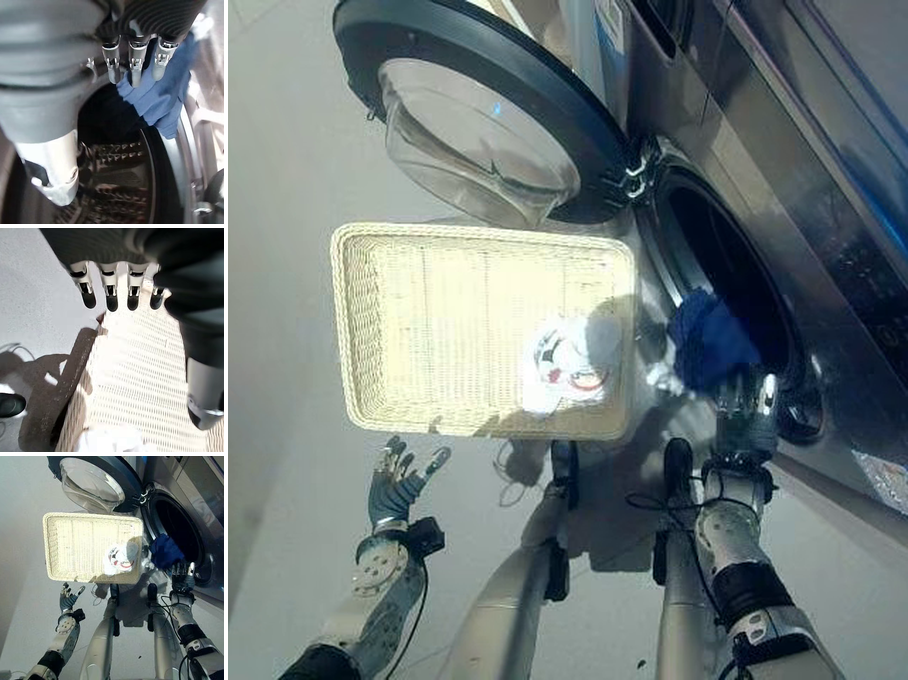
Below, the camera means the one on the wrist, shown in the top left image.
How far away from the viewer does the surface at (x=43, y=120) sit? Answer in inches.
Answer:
Approximately 2.6 in.
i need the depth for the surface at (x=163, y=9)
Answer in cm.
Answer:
Approximately 6.4 cm.
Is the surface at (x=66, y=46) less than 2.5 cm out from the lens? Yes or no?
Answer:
No.
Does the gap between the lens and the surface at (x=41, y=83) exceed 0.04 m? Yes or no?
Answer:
Yes.
